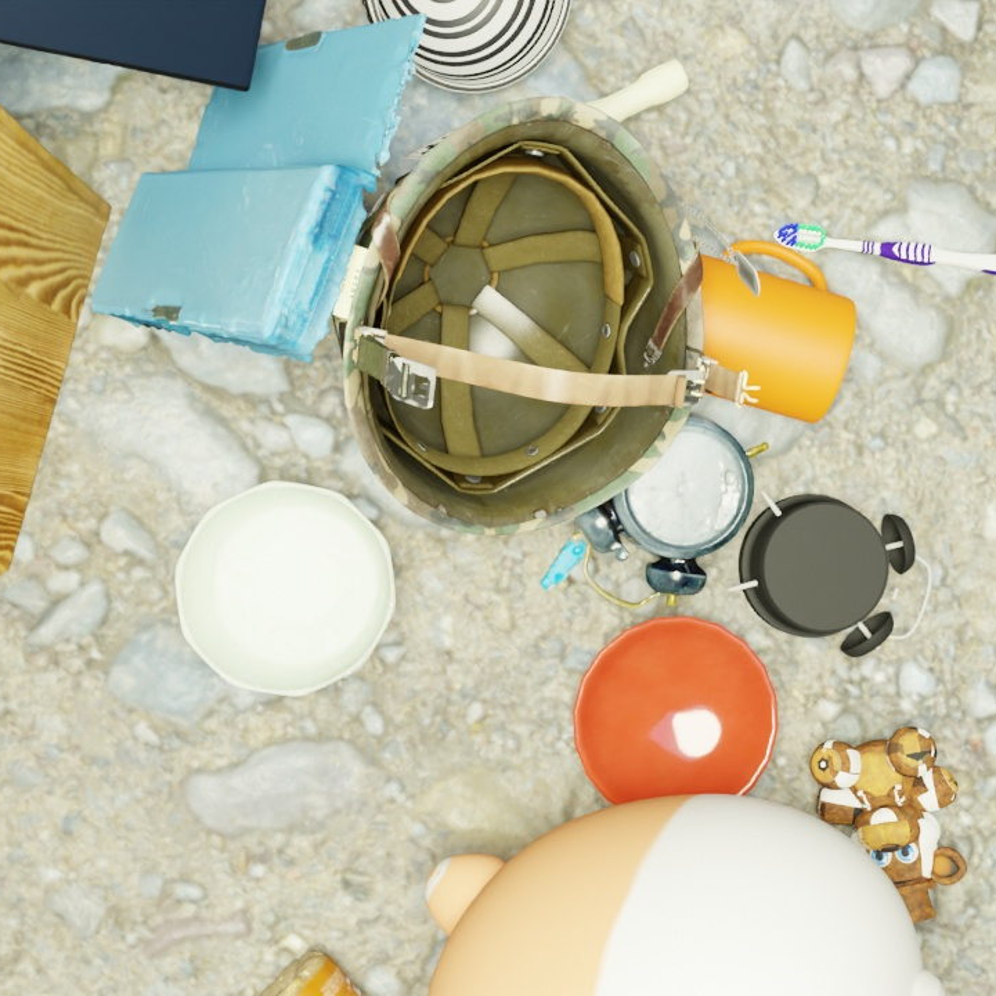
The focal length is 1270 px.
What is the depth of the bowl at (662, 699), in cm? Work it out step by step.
Opposite edges: (572, 710), (778, 710)
Real size ~ 12.3 cm
Size in pixels = 778 - 572 = 206 px
Distance = focal length * real size / size in pixels = 1270 * 12.3 / 206 = 75.8 cm
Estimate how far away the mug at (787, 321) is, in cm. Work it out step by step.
Opposite edges: (779, 244), (779, 414)
Real size ~ 10.2 cm
Size in pixels = 414 - 244 = 170 px
Distance = focal length * real size / size in pixels = 1270 * 10.2 / 170 = 76.2 cm
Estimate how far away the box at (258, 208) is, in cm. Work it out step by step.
Opposite edges: (412, 15), (291, 358)
Real size ~ 18.6 cm
Size in pixels = sqrt((412 - 291)**2 + (358 - 15)**2) = 364 px
Distance = focal length * real size / size in pixels = 1270 * 18.6 / 364 = 64.9 cm
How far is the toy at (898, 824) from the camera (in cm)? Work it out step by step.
Opposite edges: (895, 730), (928, 919)
Real size ~ 11.6 cm
Size in pixels = sqrt((928 - 895)**2 + (919 - 730)**2) = 192 px
Distance = focal length * real size / size in pixels = 1270 * 11.6 / 192 = 76.7 cm
